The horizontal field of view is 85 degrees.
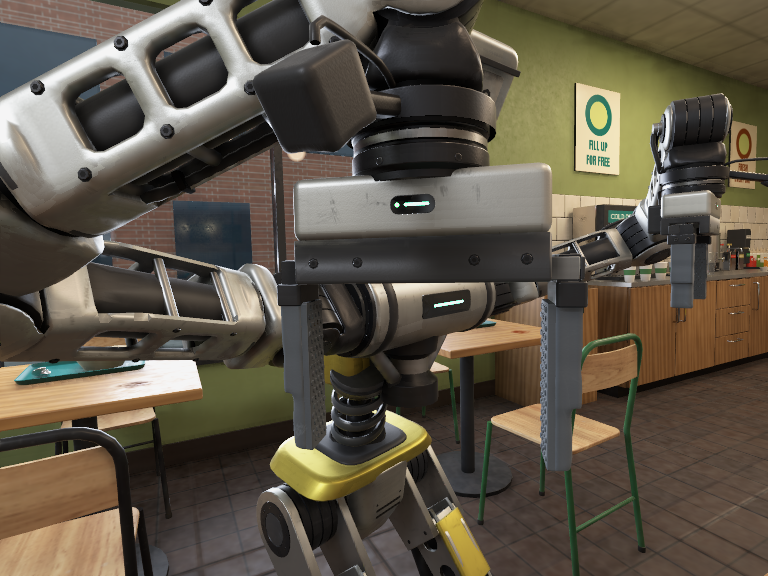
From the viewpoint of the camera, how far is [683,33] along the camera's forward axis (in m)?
3.788

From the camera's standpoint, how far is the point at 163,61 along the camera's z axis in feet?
0.590

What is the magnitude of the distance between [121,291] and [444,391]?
3.056m

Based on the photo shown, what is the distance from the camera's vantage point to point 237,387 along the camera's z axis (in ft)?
8.192

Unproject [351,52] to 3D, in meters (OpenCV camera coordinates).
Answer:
(-0.009, -0.065, 0.116)

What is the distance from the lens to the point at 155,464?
2.309 meters

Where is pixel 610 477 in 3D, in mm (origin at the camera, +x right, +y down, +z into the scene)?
(1136, 950, 2103)

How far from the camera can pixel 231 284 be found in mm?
376

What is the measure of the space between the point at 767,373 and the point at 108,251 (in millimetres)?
5114

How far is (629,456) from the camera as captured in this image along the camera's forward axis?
1.580 m

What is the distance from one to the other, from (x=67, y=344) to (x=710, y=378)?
4652 millimetres

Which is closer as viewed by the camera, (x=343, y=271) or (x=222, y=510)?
(x=343, y=271)

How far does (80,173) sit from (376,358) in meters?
0.461

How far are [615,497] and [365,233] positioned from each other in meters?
2.277

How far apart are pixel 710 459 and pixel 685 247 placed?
2.479m

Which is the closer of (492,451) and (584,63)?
(492,451)

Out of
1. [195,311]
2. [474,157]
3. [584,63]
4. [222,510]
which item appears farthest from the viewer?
[584,63]

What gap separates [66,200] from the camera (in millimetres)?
174

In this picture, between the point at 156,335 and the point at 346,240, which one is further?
the point at 156,335

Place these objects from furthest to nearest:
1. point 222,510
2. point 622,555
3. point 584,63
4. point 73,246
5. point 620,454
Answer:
point 584,63, point 620,454, point 222,510, point 622,555, point 73,246

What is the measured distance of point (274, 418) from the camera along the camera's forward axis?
260.7 centimetres

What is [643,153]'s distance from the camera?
4.136 metres

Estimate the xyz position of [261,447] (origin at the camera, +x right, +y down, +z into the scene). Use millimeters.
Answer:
(-743, 968, 2545)
